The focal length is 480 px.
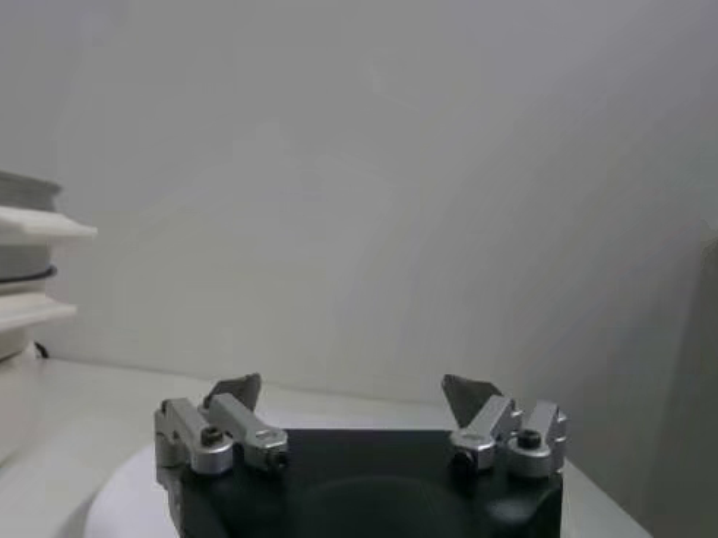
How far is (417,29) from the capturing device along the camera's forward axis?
62.4 cm

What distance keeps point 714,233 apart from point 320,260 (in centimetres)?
53.2

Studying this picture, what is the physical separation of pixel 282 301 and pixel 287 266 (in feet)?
0.155

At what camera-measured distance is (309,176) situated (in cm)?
62.5

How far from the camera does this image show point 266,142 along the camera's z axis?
0.619 metres

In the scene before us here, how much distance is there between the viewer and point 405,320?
2.132 feet

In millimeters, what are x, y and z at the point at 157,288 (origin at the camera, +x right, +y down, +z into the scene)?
(-270, 26, 624)

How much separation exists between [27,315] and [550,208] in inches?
23.60

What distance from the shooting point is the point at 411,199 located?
25.07 inches

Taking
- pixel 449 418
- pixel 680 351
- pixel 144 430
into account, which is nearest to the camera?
pixel 144 430

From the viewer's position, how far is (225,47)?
61.0cm

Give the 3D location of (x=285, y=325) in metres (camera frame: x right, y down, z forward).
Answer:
(-0.099, 0.075, 0.638)

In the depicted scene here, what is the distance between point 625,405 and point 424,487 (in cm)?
67.0

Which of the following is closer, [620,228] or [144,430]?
[144,430]

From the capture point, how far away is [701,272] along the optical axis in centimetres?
67.4

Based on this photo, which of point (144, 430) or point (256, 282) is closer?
point (144, 430)

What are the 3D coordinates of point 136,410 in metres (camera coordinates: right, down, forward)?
(-0.238, 0.151, 0.495)

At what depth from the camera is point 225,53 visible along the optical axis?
61.1 centimetres

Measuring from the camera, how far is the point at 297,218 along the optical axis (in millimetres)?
628

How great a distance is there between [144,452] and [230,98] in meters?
0.442

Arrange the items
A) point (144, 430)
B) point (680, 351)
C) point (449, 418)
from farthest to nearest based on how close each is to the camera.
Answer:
point (680, 351), point (449, 418), point (144, 430)

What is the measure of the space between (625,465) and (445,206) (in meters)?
0.452
